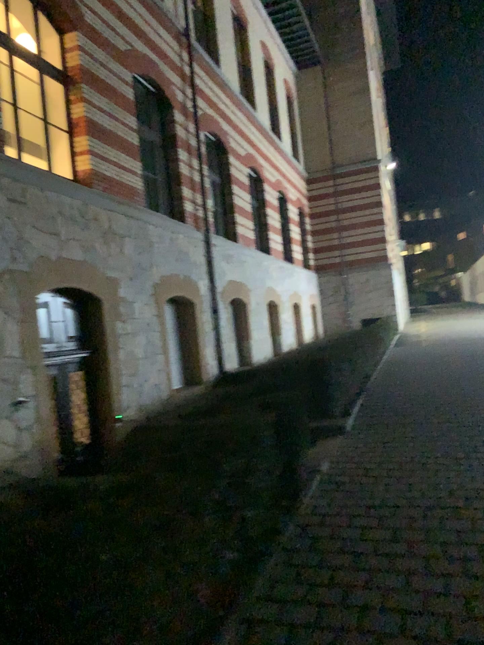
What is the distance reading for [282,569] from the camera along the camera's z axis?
10.2 feet

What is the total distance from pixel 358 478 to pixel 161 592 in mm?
2704

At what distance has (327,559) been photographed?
319cm

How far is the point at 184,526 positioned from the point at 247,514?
2.17 ft

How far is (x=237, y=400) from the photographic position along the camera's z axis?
4.47 metres

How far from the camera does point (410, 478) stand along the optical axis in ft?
14.7

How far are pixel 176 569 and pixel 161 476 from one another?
0.43 meters

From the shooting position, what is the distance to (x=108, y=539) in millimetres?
2107

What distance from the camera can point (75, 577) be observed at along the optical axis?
71.4 inches

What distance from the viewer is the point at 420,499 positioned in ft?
13.2

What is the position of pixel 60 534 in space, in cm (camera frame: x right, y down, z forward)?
(-65, 79, 193)

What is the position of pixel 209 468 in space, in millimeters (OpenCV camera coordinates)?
(-174, 842, 2951)

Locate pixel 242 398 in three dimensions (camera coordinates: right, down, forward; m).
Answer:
(0.01, 0.71, 4.63)

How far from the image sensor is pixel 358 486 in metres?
4.46

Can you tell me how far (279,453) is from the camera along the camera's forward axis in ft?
15.1
